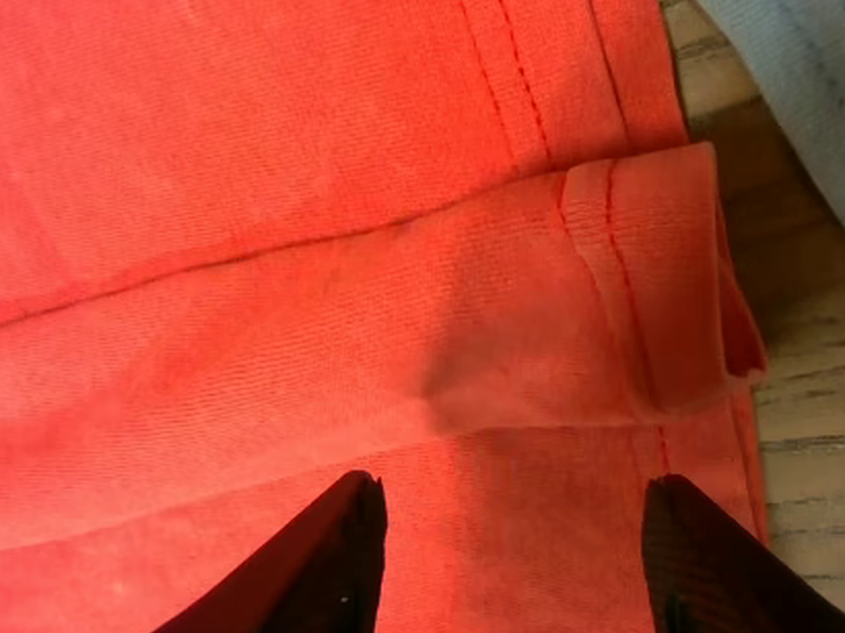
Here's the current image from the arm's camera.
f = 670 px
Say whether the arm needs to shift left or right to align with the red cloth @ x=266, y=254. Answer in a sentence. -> To center on the red cloth @ x=266, y=254, the arm must translate left.
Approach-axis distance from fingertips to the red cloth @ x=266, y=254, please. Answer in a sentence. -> Moving straight along its axis, the tool tip reaches the level of the red cloth @ x=266, y=254 after 4 centimetres.
